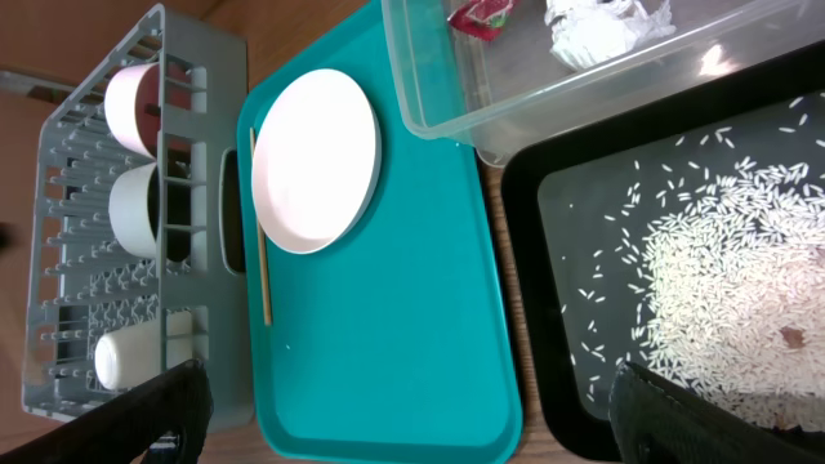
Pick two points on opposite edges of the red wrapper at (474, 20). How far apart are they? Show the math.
Actual size ~ 4.2 cm
Edges: (449, 20), (504, 20)
Size in the image = 504 - 449 = 55 px
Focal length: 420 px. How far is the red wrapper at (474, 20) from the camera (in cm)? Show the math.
Depth = focal length * actual size / size in the image = 420 * 4.2 / 55 = 32.1 cm
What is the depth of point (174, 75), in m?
0.481
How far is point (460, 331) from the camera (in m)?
0.323
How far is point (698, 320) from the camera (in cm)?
23.4
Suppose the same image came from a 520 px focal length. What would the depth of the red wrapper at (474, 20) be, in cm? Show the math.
Depth = focal length * actual size / size in the image = 520 * 4.2 / 55 = 39.7 cm
